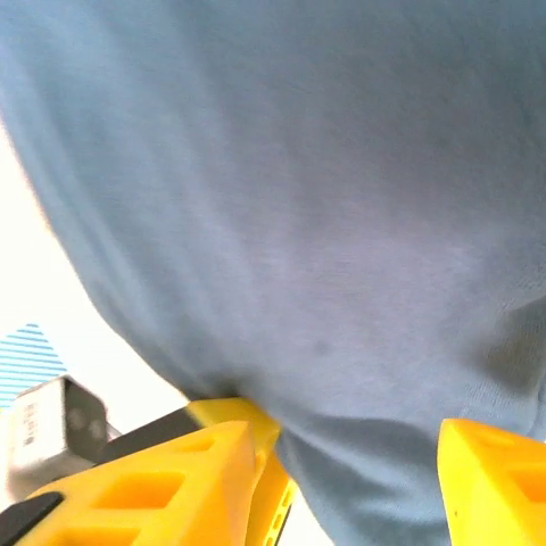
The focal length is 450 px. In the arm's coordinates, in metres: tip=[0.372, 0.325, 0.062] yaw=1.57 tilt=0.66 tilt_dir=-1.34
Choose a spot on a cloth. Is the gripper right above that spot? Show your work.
Cloth: pixel (369, 218)
Going straight down, the gripper lands at: (443, 325)
Gap right in the image ≈ -0.028 m
Gap up in the image ≈ 0.023 m
Image right, in the arm's axes = (cos(yaw), sin(yaw)) = (cos(1.57), sin(1.57)) = (0.001, 1.000)
Image up, in the arm's axes = (-sin(yaw), cos(yaw)) = (-1.000, 0.001)
Move = gap right × image right + gap up × image up = -0.028 × (0.001, 1.000) + 0.023 × (-1.000, 0.001) = (-0.023, -0.028) m
Goal = tip + move = (0.372, 0.325) + (-0.023, -0.028) = (0.349, 0.297) m
Distance to move = √((-0.023)² + (-0.028)²) = 0.036 m
Lined up (within 0.02 m)? 0.036 ≥ 0.02, so no
